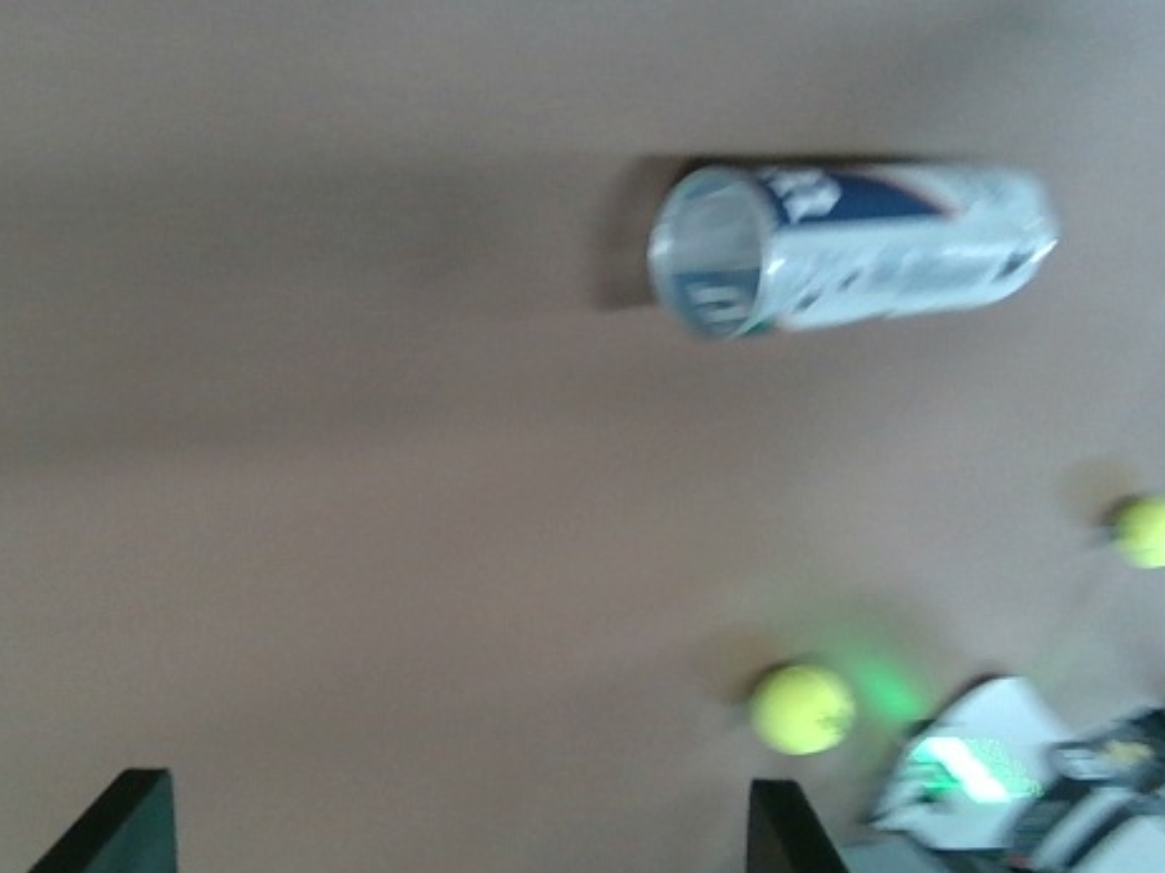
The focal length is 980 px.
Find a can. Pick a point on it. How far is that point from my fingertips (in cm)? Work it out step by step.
Where the fingertips would meet: pixel (462, 832), depth ~ 16.4 cm
Can: pixel (758, 250), depth ~ 41.7 cm
Forward = object depth - fingertip depth = 41.7 - 16.4 = 25.3 cm
Right of the fingertips ~ 11.1 cm
Down from the fingertips ~ -15.4 cm
Distance = sqrt(forward**2 + right**2 + down**2) = sqrt(25.3**2 + 11.1**2 + (-15.4)**2) = 31.6 cm
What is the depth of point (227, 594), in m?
0.447
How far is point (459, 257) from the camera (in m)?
0.413
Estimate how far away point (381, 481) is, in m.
0.458
